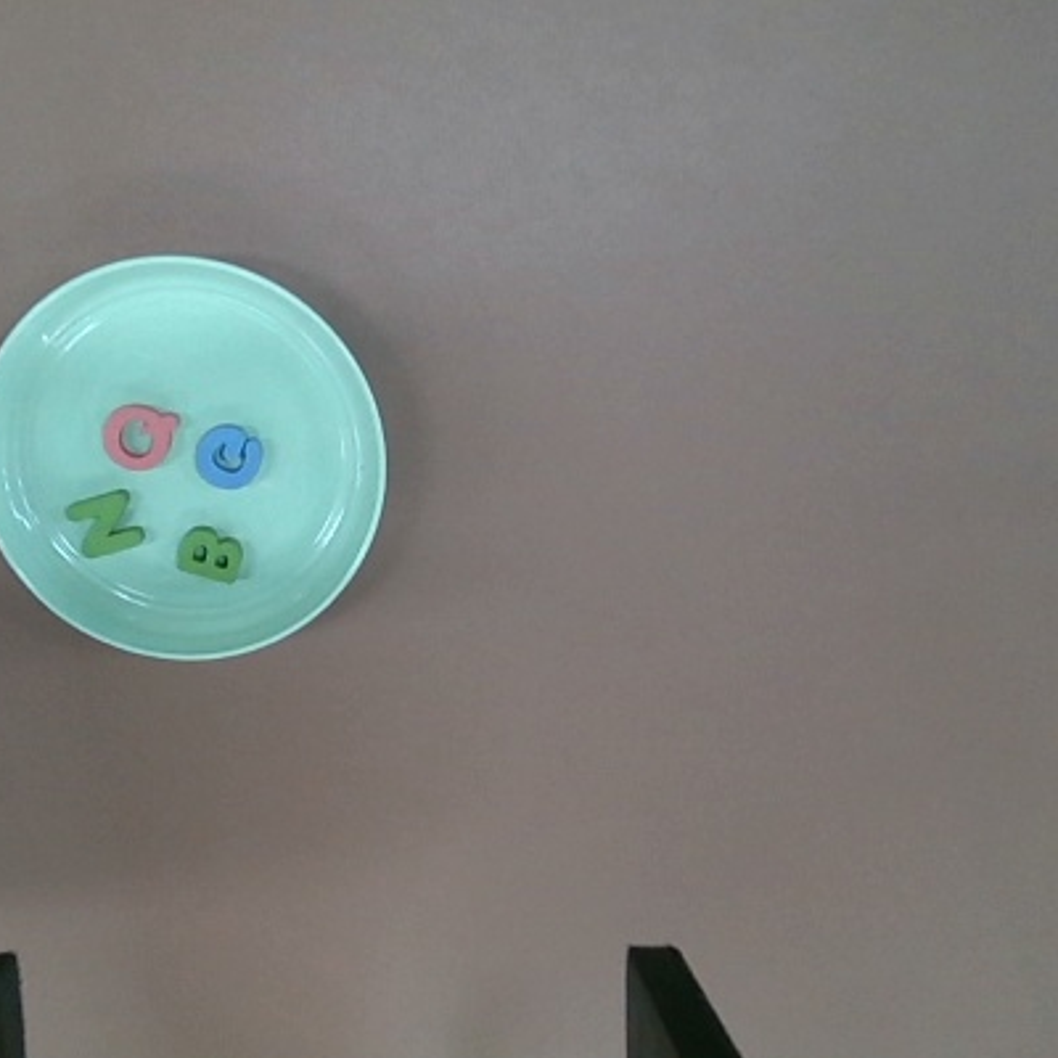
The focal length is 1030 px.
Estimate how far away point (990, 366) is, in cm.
51.8
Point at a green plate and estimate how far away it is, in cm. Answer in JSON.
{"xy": [183, 445], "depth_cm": 51.3}
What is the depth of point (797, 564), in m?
0.549
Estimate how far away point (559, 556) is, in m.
0.542
